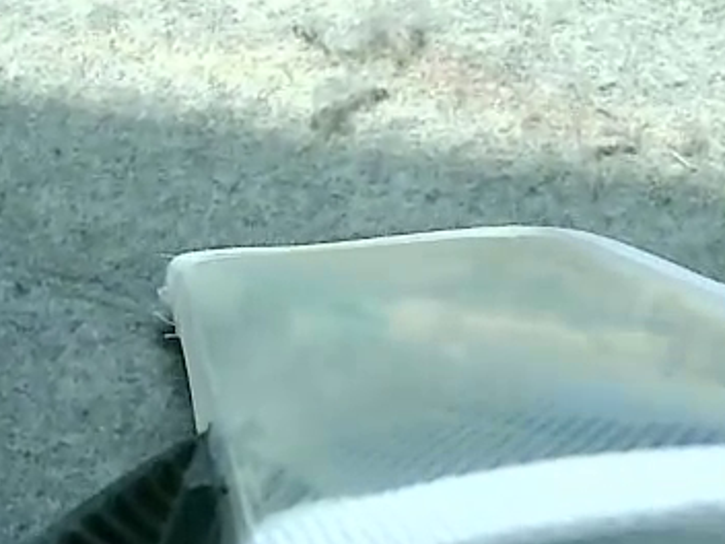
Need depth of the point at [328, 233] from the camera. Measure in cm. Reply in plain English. 31.6 cm from the camera.
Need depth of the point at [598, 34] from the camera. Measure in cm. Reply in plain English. 35.3 cm from the camera.
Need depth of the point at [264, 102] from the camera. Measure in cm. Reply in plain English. 34.1 cm from the camera.
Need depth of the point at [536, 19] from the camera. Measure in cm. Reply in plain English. 35.6 cm from the camera.
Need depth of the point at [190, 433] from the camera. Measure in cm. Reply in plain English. 28.3 cm from the camera.
